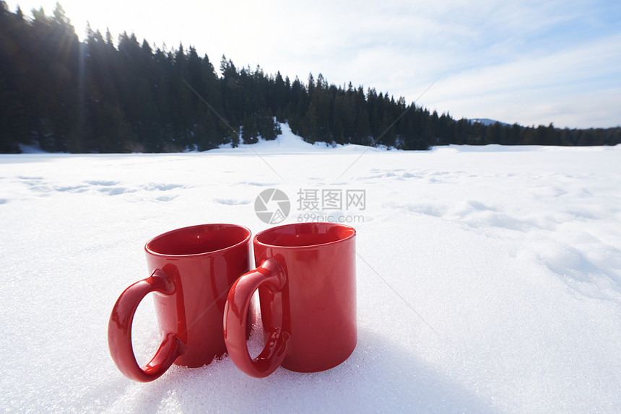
In the real scene, the red mug handle at pixel (240, 315) and point (323, 336) are separated by 7.4 cm, point to point.
In the real scene, the red mug at pixel (183, 298) and point (218, 238) are separated by 8.4 cm, point to point.
In the real scene, point (332, 275) and point (279, 333) are separated by 5.8 cm, point to point.
